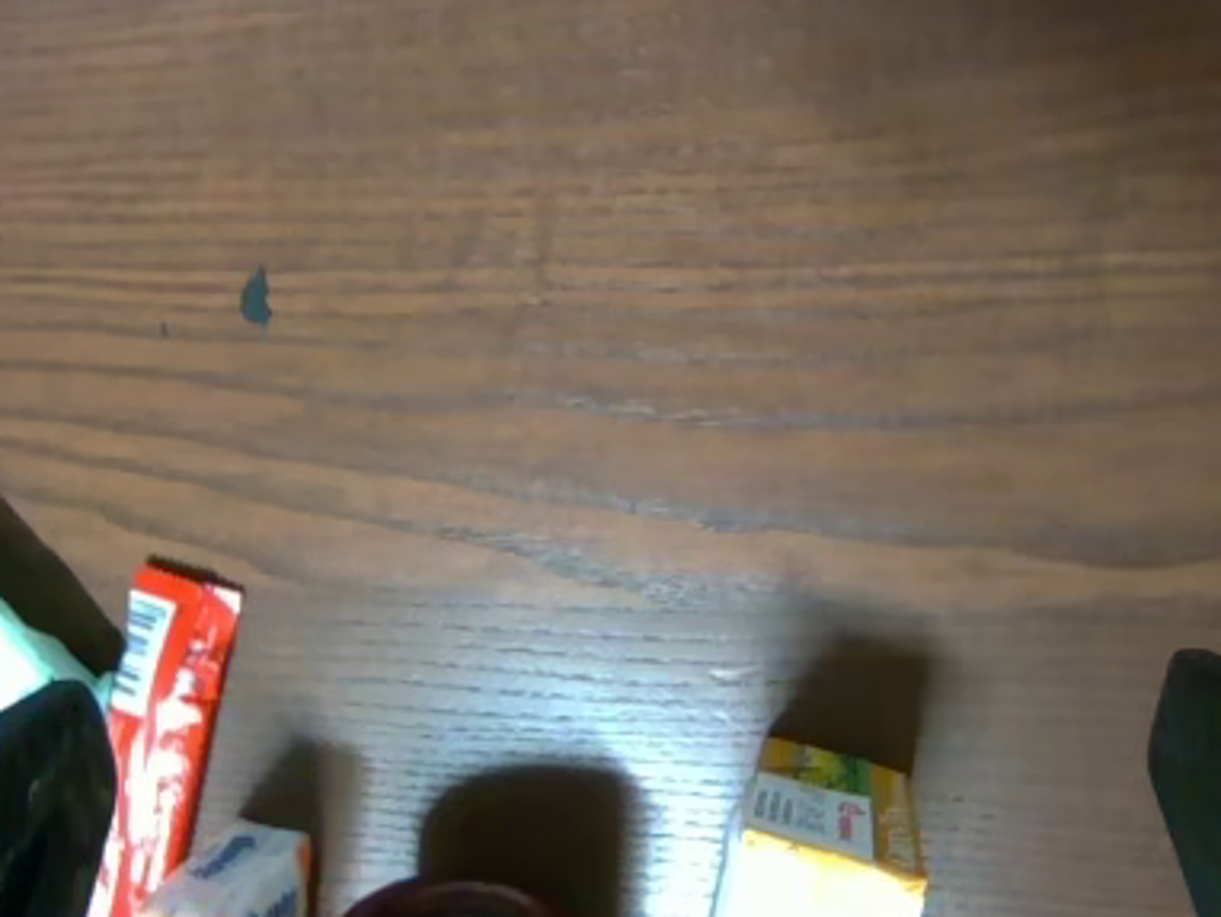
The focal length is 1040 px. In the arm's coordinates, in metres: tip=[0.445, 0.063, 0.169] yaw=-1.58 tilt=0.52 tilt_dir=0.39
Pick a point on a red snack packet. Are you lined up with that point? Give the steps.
Red snack packet: at (180, 608)
Where the gripper would land: (757, 546)
Gap right in the picture ≈ -0.165 m
Gap up in the picture ≈ -0.023 m
Picture right, in the arm's axes = (cos(yaw), sin(yaw)) = (cos(-1.58), sin(-1.58)) = (-0.009, -1.000)
Picture up, in the arm's axes = (-sin(yaw), cos(yaw)) = (1.000, -0.009)
Move = gap right × picture right + gap up × picture up = -0.165 × (-0.009, -1.000) + (-0.023) × (1.000, -0.009) = (-0.022, 0.165) m
Goal = tip + move = (0.445, 0.063) + (-0.022, 0.165) = (0.423, 0.228) m
Length of the move = √((-0.022)² + 0.165²) = 0.166 m
Lined up (within 0.02 m)? 0.166 ≥ 0.02, so no
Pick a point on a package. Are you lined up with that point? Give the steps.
Package: at (826, 880)
Where the gripper would land: (757, 546)
Gap right in the picture ≈ 0.019 m
Gap up in the picture ≈ -0.061 m
Picture right, in the arm's axes = (cos(yaw), sin(yaw)) = (cos(-1.58), sin(-1.58)) = (-0.009, -1.000)
Picture up, in the arm's axes = (-sin(yaw), cos(yaw)) = (1.000, -0.009)
Move = gap right × picture right + gap up × picture up = 0.019 × (-0.009, -1.000) + (-0.061) × (1.000, -0.009) = (-0.061, -0.018) m
Goal = tip + move = (0.445, 0.063) + (-0.061, -0.018) = (0.384, 0.045) m
Length of the move = √((-0.061)² + (-0.018)²) = 0.064 m
Lined up (within 0.02 m)? 0.064 ≥ 0.02, so no
